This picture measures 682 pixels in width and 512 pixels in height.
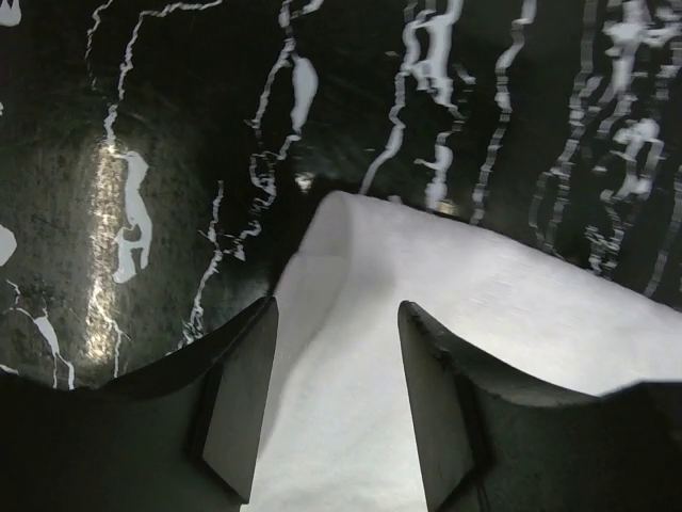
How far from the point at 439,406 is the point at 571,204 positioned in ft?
0.57

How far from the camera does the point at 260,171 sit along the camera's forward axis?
16.8 cm

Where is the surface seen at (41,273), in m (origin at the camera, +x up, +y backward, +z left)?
(-0.005, -0.157, 0.115)

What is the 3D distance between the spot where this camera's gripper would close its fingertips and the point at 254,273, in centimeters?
5.0

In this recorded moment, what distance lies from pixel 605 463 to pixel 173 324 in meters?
0.17

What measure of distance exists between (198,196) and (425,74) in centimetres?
10.7

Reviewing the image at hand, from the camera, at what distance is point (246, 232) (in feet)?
0.57

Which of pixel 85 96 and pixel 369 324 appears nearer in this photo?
pixel 85 96

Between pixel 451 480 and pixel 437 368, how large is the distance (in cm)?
2.3

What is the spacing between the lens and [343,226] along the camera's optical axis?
0.18 meters

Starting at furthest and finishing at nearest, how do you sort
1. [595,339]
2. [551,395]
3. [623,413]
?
[595,339]
[551,395]
[623,413]

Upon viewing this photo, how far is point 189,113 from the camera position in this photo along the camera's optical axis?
15.5 centimetres

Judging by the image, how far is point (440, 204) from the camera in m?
0.20

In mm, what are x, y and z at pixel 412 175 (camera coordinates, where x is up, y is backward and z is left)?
(38, -188, -32)

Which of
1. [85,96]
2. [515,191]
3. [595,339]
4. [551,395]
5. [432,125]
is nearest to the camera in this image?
[551,395]

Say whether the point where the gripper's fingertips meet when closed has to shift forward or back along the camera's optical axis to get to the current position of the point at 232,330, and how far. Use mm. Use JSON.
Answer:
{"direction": "back", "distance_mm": 39}

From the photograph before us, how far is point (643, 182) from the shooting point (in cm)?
22.7

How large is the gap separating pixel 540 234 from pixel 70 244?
21.7cm

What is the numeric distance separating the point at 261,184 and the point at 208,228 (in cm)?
2.8

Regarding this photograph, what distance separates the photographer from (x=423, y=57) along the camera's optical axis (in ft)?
0.57

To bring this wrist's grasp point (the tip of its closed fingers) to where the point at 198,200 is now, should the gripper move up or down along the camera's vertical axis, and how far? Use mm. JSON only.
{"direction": "up", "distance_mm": 43}

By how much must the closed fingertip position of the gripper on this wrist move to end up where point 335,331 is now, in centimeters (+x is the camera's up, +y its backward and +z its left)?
(-1.3, -4.2, 0.2)

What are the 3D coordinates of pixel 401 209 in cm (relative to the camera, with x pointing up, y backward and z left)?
(2.3, -18.7, -2.6)

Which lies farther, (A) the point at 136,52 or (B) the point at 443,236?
(B) the point at 443,236

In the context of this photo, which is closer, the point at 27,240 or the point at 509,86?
the point at 27,240

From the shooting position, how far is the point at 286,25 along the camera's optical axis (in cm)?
15.5

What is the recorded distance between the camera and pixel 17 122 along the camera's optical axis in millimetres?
141
